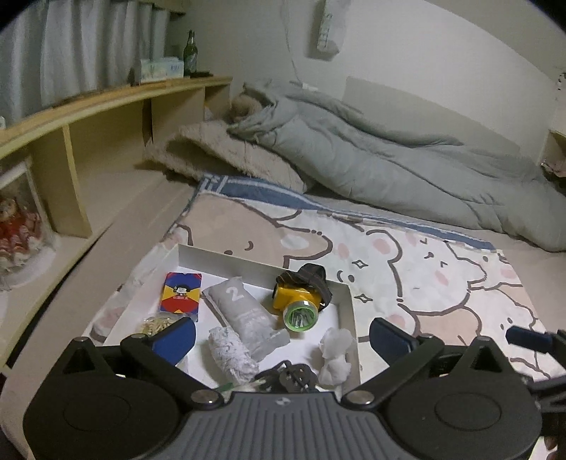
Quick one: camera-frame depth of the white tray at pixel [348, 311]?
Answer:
Somewhere near 42.6 cm.
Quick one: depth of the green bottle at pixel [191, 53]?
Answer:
Somewhere near 87.7 cm.
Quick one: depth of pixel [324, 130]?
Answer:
Somewhere near 82.0 cm.
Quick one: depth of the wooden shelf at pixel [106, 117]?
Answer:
Somewhere near 61.1 cm.
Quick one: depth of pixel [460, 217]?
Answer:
Somewhere near 83.6 cm.
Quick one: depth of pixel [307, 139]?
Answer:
Somewhere near 74.3 cm.
